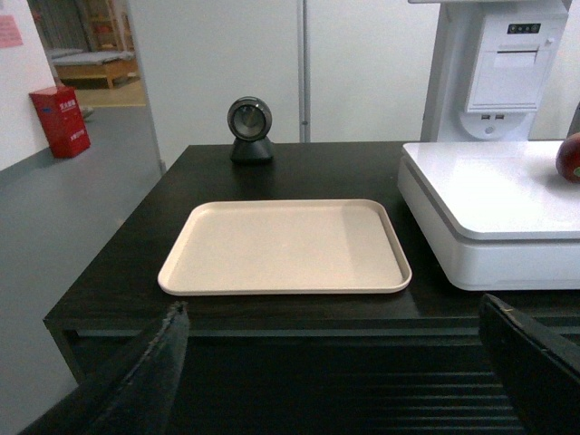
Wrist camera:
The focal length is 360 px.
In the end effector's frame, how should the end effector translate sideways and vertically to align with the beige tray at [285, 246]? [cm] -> Left: 2.5 centimetres / down: 21.3 centimetres.
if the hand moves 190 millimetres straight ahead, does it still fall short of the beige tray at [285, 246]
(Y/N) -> Y.
